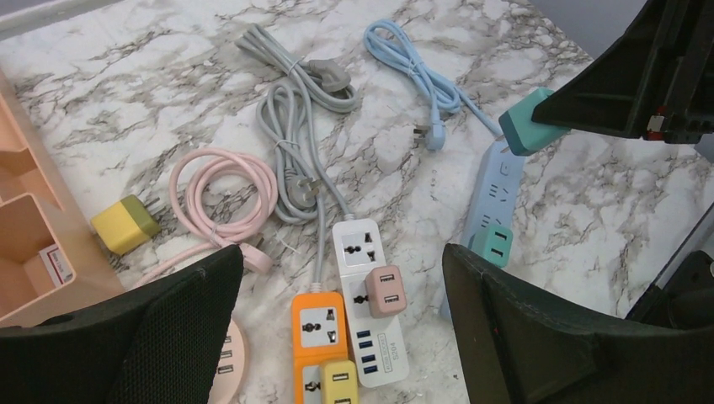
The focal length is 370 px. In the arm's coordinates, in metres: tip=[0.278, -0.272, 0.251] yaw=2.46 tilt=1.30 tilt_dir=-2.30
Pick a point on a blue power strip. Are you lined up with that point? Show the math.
Blue power strip: pixel (492, 208)
Spot straight below the gripper: (312, 317)
Error right in the image ≈ 0.196 m
Error up in the image ≈ 0.123 m
Image right, in the arm's axes = (cos(yaw), sin(yaw)) = (cos(2.46), sin(2.46)) = (-0.777, 0.630)
Image up, in the arm's axes = (-sin(yaw), cos(yaw)) = (-0.630, -0.777)
Move = error right × image right + error up × image up = 0.196 × (-0.777, 0.630) + 0.123 × (-0.630, -0.777) = (-0.230, 0.028) m
Goal = tip + move = (0.278, -0.272) + (-0.230, 0.028) = (0.048, -0.244) m
Length of the move = √((-0.230)² + 0.028²) = 0.232 m
Lined up (within 0.02 m)? 0.232 ≥ 0.02, so no
